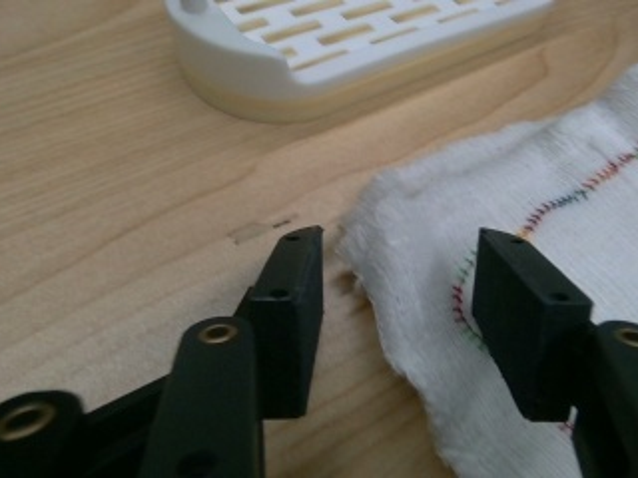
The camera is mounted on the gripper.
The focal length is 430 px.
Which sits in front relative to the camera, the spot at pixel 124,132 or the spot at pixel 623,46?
spot at pixel 124,132
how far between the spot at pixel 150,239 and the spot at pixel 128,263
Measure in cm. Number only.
0.8
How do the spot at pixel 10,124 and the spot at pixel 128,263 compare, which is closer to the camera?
spot at pixel 128,263
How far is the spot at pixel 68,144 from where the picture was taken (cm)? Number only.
13.4
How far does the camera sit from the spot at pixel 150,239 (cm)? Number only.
11.9
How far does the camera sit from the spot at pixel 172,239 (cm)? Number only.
11.9
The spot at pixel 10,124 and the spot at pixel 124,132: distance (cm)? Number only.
3.2
